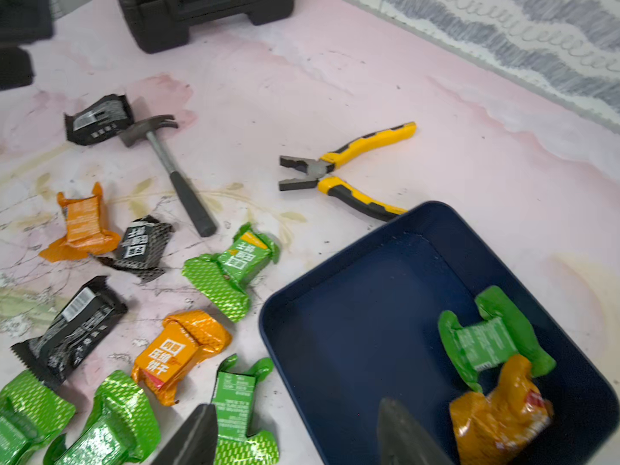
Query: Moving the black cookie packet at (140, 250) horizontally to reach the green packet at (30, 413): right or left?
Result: left
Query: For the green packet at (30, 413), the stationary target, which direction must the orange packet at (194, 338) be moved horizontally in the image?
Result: left
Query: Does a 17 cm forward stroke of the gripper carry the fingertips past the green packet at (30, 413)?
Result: yes
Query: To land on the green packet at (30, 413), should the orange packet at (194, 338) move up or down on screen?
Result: down
